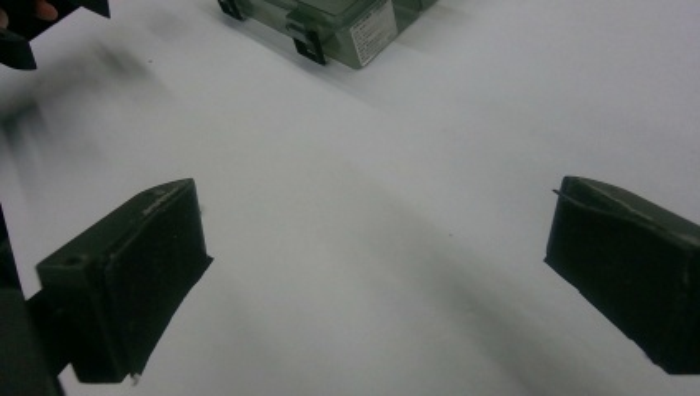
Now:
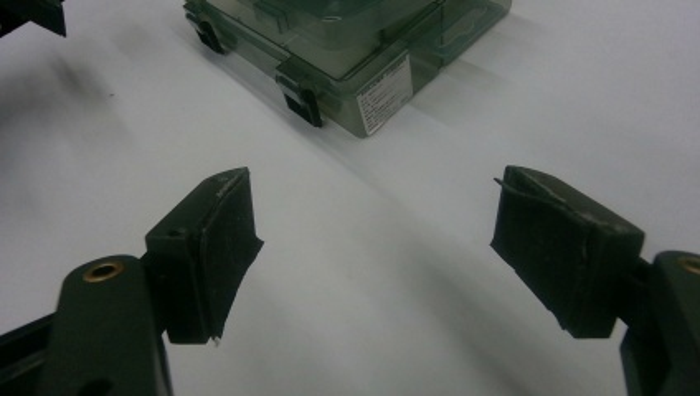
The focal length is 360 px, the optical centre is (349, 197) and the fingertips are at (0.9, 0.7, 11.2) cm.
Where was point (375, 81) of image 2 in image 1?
[364, 17]
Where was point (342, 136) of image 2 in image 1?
[342, 69]
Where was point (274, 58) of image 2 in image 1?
[284, 9]
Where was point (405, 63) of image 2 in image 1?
[388, 4]
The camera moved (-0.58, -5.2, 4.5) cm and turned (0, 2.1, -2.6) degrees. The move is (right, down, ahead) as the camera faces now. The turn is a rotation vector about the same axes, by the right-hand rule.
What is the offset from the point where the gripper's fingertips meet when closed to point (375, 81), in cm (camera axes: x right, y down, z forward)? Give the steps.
Same point in image 1: (364, 17)
Lens distortion: small
Without the rotation = (364, 17) rotated by (0, -2.1, 2.6) degrees = (359, 18)
Shift in y = 18 - 81 = -63 px
Pixels from centre = 18 - 197 = -179 px
Depth = (focal length · move down - pixels from centre · move ahead) / shift = (360 · (-5.2) - (-179) · 4.5) / (-63) = (-1872 - (-805.5)) / (-63) = -1066.5 / (-63) = 16.9 cm
Right of the camera = (x - centre x) · depth / focal length = (375 - 349) · 16.9 / 360 = 1.2 cm
Down from the camera = (y - centre y) · depth / focal length = (81 - 197) · 16.9 / 360 = -5.4 cm
Offset = (right, down, depth) - fingertips = (1.2, -5.4, 16.9) - (0.9, 0.7, 11.2) = (0.3, -6.1, 5.7) cm
Between the fingers? no
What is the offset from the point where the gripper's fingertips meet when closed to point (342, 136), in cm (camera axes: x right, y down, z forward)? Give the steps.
Same point in image 1: (342, 69)
Lens distortion: small
Without the rotation = (342, 69) rotated by (0, -2.1, 2.6) degrees = (335, 68)
Shift in y = 68 - 136 = -68 px
Pixels from centre = 68 - 197 = -129 px
Depth = (focal length · move down - pixels from centre · move ahead) / shift = (360 · (-5.2) - (-129) · 4.5) / (-68) = (-1872 - (-580.5)) / (-68) = -1291.5 / (-68) = 19.0 cm
Right of the camera = (x - centre x) · depth / focal length = (342 - 349) · 19.0 / 360 = -0.4 cm
Down from the camera = (y - centre y) · depth / focal length = (136 - 197) · 19.0 / 360 = -3.2 cm
Offset = (right, down, depth) - fingertips = (-0.4, -3.2, 19.0) - (0.9, 0.7, 11.2) = (-1.3, -3.9, 7.8) cm
Between the fingers? no
